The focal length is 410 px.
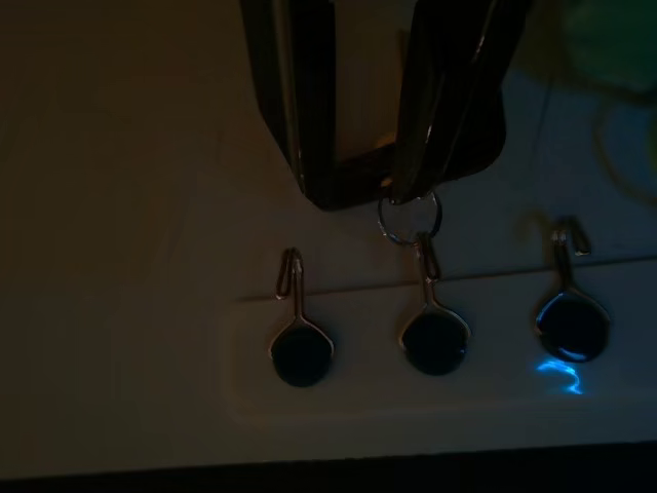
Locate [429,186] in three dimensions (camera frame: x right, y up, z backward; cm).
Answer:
(2.2, 1.5, -9.1)

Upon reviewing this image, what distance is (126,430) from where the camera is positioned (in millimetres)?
147

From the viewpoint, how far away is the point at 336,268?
140 mm

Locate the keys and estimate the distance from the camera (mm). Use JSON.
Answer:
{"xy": [440, 218], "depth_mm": 135}

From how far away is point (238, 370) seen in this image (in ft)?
0.470

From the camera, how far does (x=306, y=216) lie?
0.142 metres

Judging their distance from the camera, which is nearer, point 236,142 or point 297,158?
point 297,158

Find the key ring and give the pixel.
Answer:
(408, 218)

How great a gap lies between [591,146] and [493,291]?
5.6 cm

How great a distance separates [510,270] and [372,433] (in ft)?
0.235

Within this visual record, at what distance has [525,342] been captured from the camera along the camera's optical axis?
13.2 centimetres

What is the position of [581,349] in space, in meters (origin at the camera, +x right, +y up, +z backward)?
(0.081, -0.031, -0.129)

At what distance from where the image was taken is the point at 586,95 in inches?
5.13

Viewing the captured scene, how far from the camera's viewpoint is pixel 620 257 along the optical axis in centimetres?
13.0

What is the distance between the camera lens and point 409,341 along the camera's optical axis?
0.135 metres

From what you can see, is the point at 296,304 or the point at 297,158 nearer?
the point at 297,158

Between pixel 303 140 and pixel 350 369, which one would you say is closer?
pixel 303 140

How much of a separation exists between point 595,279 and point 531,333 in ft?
0.086

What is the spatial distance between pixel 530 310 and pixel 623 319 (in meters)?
0.028
